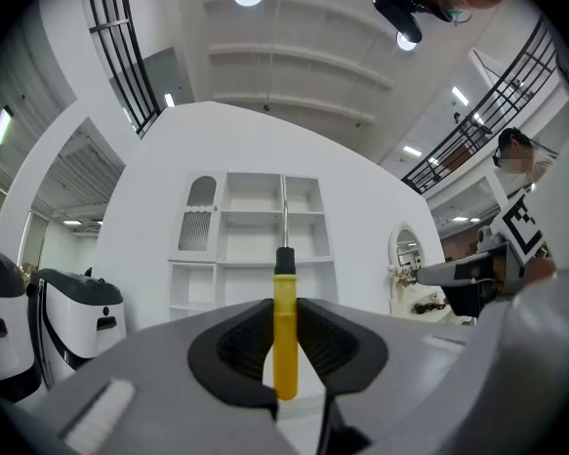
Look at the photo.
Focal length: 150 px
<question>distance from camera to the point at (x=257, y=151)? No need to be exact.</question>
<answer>5 ft or so.</answer>
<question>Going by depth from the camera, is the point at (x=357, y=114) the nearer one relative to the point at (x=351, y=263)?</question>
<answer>no</answer>
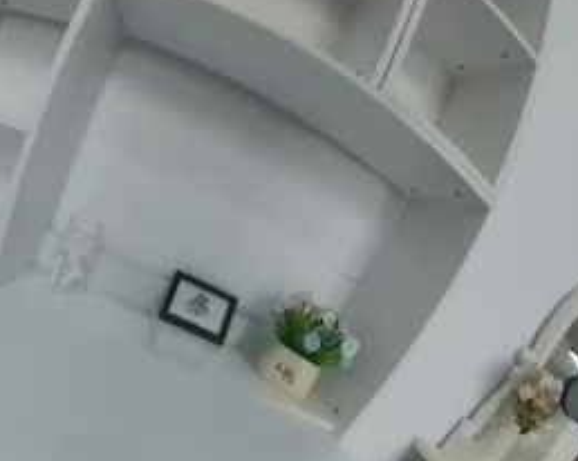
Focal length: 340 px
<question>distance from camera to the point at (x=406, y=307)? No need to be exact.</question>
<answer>2 ft or so.</answer>
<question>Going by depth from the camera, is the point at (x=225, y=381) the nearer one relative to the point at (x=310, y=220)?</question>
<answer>yes</answer>
